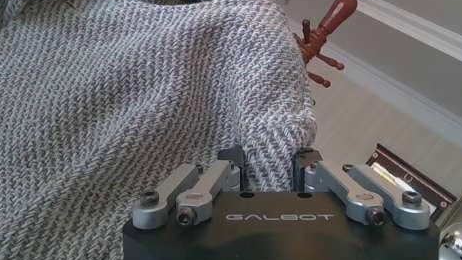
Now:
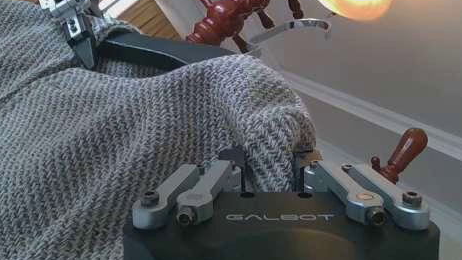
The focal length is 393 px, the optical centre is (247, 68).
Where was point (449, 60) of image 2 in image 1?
out of view
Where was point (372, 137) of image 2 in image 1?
[311, 3]
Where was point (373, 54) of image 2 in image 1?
out of view
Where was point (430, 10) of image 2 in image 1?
out of view
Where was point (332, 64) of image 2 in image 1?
out of view
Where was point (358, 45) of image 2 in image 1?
out of view
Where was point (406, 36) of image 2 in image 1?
out of view
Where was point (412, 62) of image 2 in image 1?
out of view
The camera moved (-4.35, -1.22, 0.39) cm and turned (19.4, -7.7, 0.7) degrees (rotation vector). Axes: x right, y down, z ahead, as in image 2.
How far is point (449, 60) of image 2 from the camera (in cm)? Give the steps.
In image 1: out of view, so can't triangulate
Depth ≈ 239.9 cm
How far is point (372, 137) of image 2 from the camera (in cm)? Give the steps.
In image 1: (311, 3)
Lens distortion: small
Corrected for the turn = (311, 3) rotated by (-19.4, 7.7, -0.7) degrees = (367, 136)
Shift in x = 367 − 372 = -5 px, too small to triangulate
Depth ≈ 364.5 cm
